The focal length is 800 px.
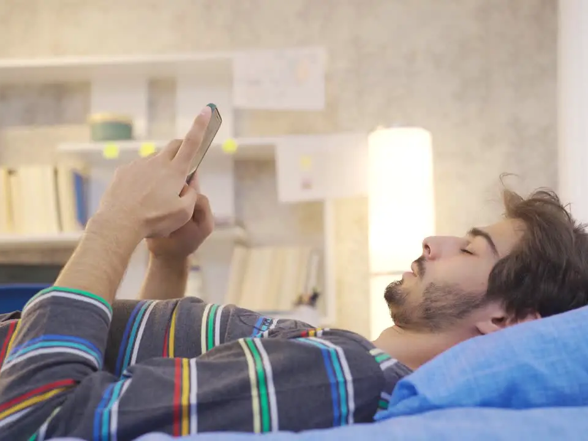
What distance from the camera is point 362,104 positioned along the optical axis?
2999 mm

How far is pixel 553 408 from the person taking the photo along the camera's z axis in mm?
752

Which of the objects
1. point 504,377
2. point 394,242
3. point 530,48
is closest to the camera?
point 504,377

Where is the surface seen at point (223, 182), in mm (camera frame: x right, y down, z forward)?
(-266, -144, 3002)

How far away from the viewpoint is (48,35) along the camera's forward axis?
3149mm

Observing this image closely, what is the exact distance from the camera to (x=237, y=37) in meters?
3.09

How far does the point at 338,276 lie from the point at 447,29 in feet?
3.35

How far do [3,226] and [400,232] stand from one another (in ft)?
4.64

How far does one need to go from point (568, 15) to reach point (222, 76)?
1289 millimetres

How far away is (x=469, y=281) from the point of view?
116 centimetres

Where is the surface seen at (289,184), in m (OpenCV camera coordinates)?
(-0.02, -0.13, 2.82)

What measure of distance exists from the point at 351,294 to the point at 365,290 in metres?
0.06

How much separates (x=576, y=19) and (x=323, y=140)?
964 millimetres

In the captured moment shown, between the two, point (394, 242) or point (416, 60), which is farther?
point (416, 60)

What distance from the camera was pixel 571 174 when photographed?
221 cm

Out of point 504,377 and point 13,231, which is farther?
point 13,231

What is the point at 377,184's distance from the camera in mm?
2561

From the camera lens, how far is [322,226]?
2975mm

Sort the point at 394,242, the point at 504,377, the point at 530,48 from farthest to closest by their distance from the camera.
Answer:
the point at 530,48 > the point at 394,242 > the point at 504,377

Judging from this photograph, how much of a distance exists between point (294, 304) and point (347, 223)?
16.4 inches

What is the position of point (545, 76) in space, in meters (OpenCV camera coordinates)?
(0.93, -0.53, 2.94)

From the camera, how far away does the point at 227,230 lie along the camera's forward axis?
2745 mm

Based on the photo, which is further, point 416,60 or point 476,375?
point 416,60
